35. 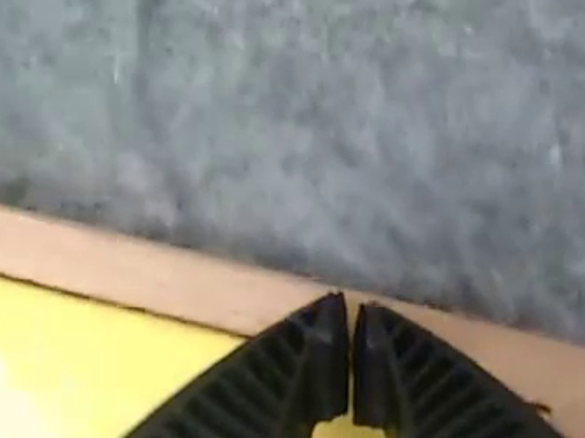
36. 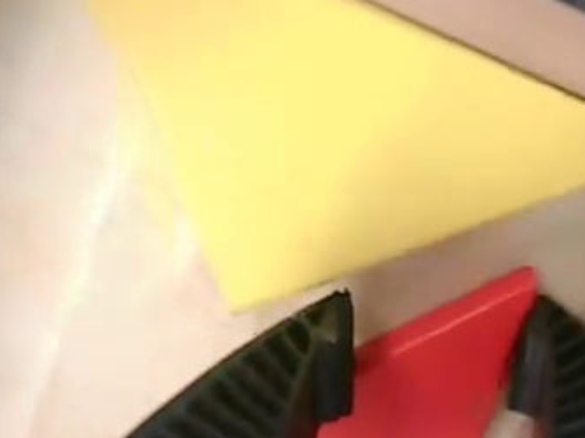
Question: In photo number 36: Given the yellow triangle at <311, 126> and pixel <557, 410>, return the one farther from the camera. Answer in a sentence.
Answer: Of the pair the yellow triangle at <311, 126> and pixel <557, 410>, the one farther out is the yellow triangle at <311, 126>.

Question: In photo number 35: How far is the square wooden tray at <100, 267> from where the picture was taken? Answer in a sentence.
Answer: The range from the camera to the square wooden tray at <100, 267> is 13.1 cm.

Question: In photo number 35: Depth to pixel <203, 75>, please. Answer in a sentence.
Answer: From where the picture was taken, pixel <203, 75> is about 13.4 cm away.

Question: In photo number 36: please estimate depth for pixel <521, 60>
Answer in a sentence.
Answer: Seen from the camera, pixel <521, 60> lies at a depth of 10.7 cm.

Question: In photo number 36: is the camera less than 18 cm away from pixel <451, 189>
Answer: Yes

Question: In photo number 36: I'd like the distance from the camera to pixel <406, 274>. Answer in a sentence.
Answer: The camera is separated from pixel <406, 274> by 12.5 cm.

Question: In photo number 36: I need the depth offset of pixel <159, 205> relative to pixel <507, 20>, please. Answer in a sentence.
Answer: The front-to-back separation from pixel <507, 20> back to pixel <159, 205> is 2.3 cm.

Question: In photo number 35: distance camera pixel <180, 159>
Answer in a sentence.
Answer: Along the camera's viewing axis, pixel <180, 159> is 13.5 cm out.

